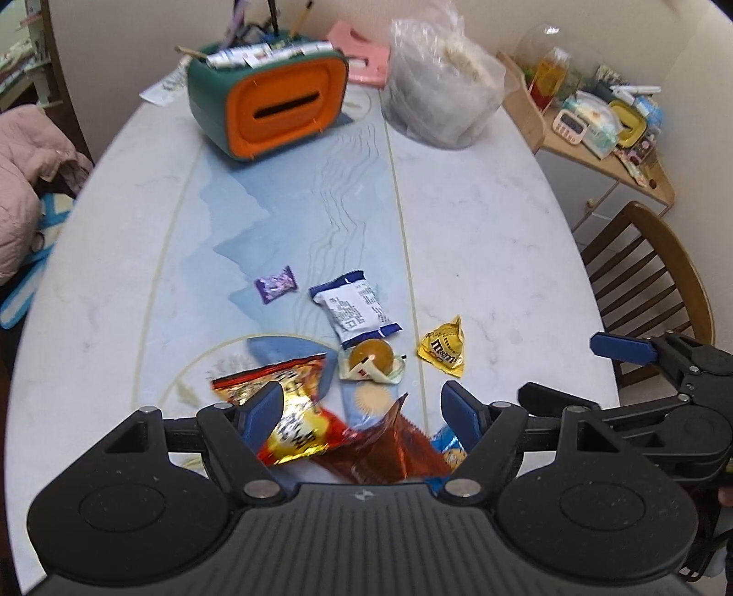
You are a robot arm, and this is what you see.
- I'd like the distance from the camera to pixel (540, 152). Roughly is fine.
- about 61 cm
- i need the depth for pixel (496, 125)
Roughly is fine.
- about 63 cm
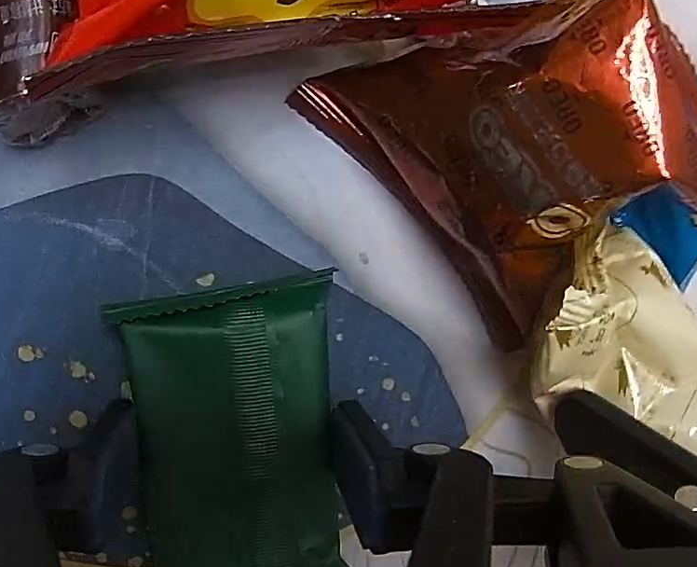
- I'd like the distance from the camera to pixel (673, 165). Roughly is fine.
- about 14 cm
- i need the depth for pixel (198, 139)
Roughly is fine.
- about 17 cm
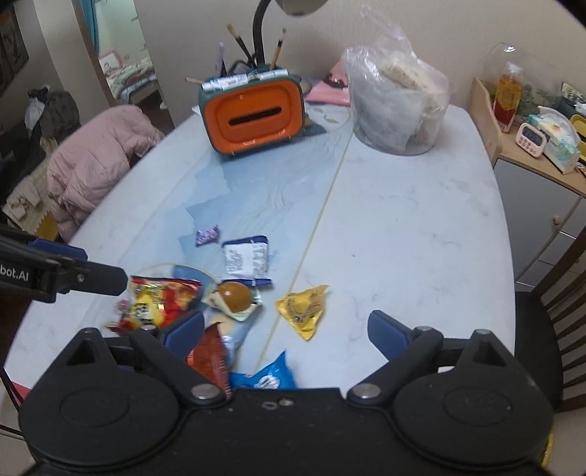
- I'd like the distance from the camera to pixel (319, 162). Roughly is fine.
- about 49 cm
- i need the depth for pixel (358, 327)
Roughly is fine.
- about 30 cm
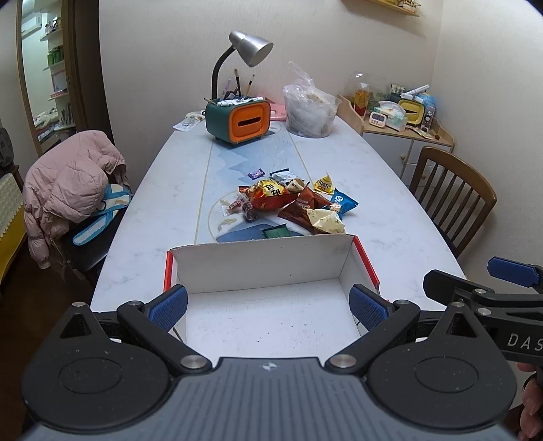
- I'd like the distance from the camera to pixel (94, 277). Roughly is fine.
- about 83 cm
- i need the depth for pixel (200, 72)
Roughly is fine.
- about 107 cm
